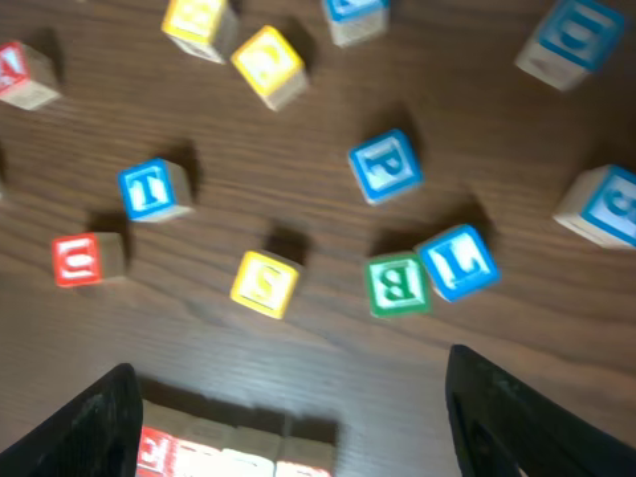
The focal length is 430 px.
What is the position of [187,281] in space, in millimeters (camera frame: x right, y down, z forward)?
(-85, 28, 274)

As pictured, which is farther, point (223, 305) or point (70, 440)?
point (223, 305)

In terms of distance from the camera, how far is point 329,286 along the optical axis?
0.868 feet

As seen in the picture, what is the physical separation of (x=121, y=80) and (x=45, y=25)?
0.074 m

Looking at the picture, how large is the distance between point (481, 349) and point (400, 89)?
6.26 inches

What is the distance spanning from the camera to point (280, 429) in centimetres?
26.8

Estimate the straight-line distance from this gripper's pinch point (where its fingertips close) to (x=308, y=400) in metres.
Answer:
0.184

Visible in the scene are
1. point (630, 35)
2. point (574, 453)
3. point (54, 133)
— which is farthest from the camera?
point (54, 133)

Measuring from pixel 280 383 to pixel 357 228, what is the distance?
0.108 m

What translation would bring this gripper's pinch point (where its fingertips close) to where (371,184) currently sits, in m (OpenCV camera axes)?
(0.037, -0.063, 0.138)

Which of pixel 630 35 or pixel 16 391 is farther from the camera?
pixel 16 391

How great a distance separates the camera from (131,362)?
0.278 metres

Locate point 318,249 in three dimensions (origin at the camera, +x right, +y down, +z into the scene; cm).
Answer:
(0.0, 0.7, 26.6)

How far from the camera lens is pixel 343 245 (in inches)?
10.39

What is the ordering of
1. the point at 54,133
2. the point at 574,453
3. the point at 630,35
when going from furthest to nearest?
the point at 54,133 > the point at 630,35 > the point at 574,453

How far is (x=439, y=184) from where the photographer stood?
0.847ft

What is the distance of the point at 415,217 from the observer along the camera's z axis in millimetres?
260

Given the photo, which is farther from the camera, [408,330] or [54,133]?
[54,133]

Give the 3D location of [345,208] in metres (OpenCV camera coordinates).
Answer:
(0.016, -0.018, 0.264)

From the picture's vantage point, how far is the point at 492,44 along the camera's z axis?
0.255 m

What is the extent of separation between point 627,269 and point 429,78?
0.497ft

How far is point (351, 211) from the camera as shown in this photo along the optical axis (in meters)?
0.263

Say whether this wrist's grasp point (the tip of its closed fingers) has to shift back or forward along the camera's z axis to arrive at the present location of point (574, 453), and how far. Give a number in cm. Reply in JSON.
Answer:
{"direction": "back", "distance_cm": 3.5}

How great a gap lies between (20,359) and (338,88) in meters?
0.288

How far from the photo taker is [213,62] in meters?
0.273

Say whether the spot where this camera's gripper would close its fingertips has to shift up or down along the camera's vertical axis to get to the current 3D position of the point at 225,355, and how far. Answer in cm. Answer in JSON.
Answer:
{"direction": "down", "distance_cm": 4.1}

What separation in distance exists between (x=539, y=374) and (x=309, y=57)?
23.0cm
